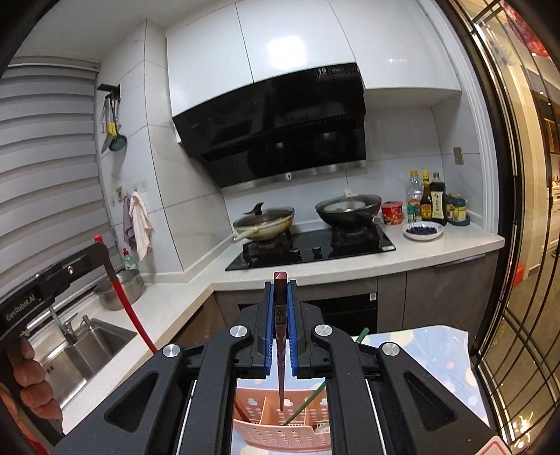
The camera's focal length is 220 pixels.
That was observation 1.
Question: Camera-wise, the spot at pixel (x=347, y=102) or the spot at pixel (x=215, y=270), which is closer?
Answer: the spot at pixel (x=347, y=102)

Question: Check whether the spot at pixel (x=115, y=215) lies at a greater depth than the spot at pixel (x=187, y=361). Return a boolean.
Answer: true

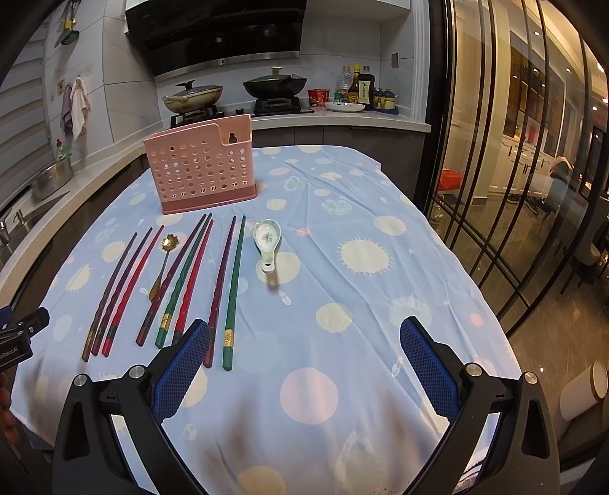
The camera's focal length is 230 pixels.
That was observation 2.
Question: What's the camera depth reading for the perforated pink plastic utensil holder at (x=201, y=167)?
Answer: around 34.2 centimeters

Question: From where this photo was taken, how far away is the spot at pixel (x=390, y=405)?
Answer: around 15.1 centimeters

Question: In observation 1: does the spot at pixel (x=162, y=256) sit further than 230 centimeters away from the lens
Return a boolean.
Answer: false

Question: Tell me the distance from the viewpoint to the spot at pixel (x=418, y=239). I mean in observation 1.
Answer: around 79.5 centimeters

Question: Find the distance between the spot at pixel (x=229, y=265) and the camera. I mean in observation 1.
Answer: around 102.0 centimeters

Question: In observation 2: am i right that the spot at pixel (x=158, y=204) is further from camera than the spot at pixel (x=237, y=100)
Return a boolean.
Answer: false

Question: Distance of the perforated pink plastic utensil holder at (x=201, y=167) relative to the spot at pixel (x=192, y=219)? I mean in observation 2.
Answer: around 8.8 centimeters

